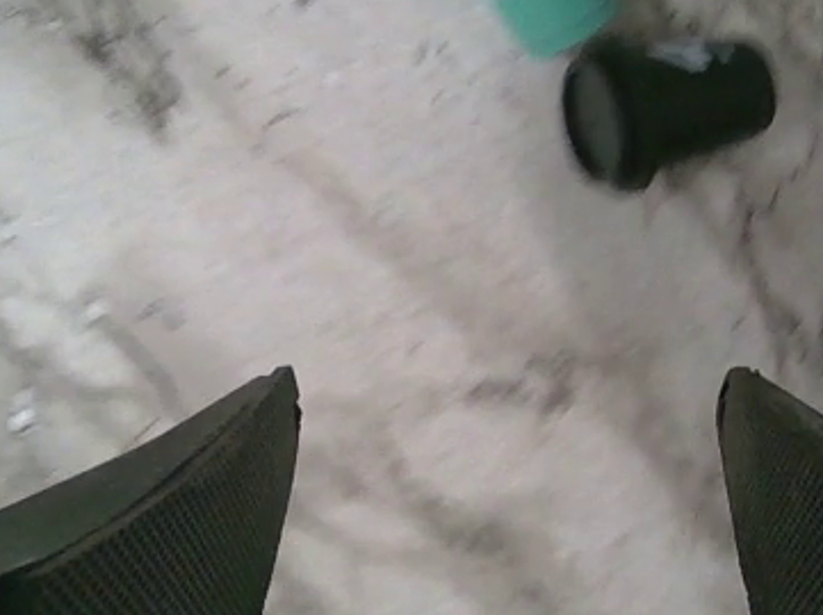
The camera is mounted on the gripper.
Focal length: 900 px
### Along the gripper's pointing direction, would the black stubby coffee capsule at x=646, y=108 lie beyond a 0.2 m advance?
No.

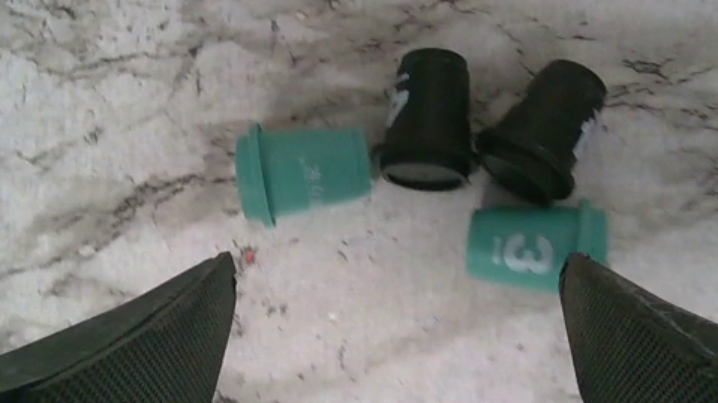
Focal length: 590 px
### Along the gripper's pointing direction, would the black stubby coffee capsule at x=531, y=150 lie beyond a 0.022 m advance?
Yes.

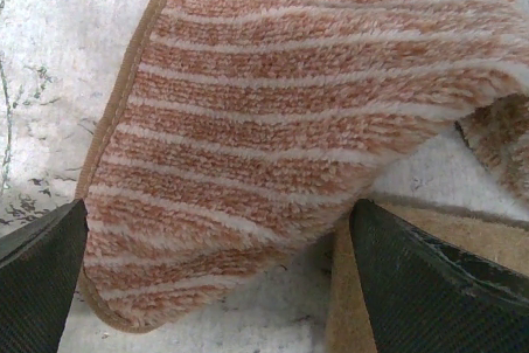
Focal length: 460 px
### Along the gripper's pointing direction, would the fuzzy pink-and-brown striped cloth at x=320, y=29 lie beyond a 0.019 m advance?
Yes.

